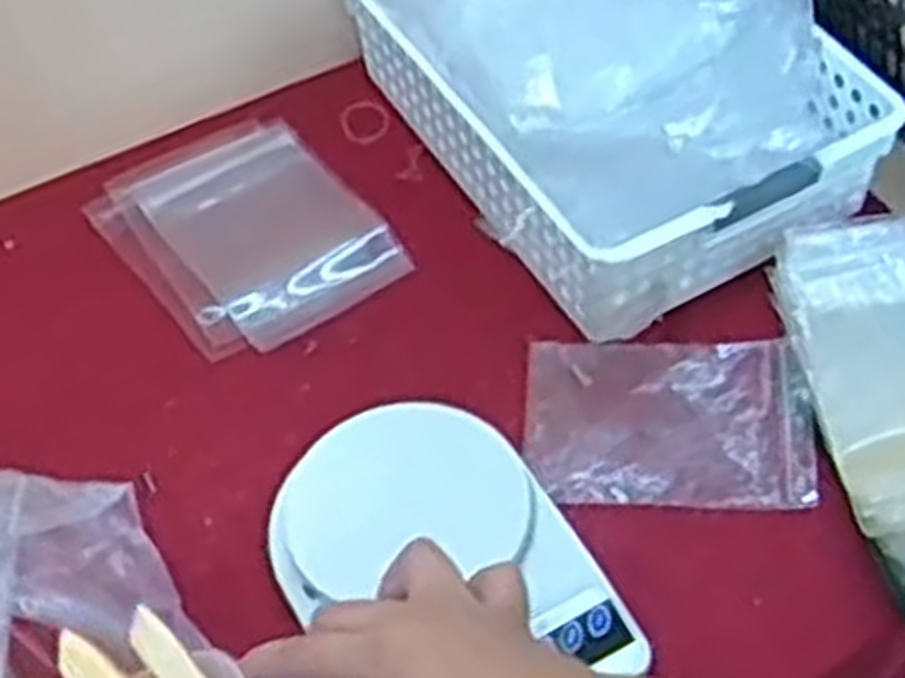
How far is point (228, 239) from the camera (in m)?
0.745
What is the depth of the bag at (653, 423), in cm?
67.2
